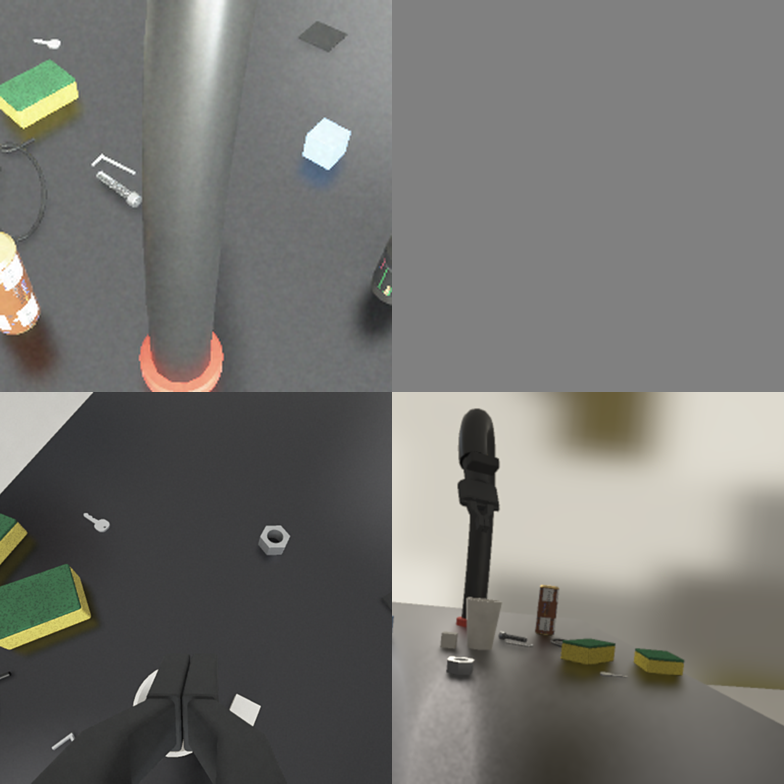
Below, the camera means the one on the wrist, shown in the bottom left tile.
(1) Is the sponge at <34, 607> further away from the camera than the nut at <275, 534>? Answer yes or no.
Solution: no
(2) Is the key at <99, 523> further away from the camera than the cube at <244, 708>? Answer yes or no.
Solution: yes
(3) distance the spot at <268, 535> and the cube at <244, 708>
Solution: ~251 mm
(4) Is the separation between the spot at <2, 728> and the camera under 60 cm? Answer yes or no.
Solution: yes
